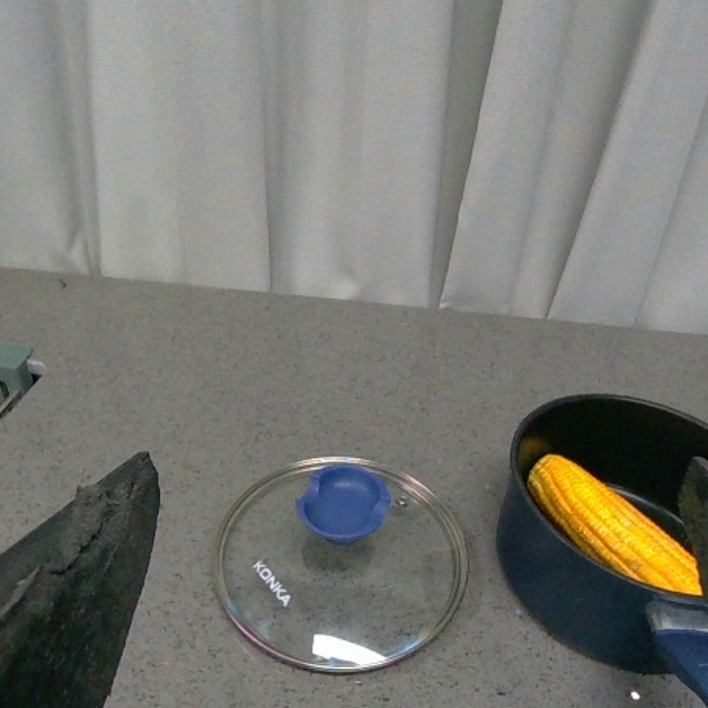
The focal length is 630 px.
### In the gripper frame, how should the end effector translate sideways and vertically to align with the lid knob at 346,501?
17 mm left, 217 mm down

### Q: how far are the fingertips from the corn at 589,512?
Roughly 328 mm

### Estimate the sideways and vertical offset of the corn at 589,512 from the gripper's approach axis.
135 mm right, 211 mm down

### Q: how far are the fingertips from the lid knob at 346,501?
Roughly 316 mm

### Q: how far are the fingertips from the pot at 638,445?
Roughly 415 mm

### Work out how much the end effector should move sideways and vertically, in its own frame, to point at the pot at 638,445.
199 mm right, 219 mm down

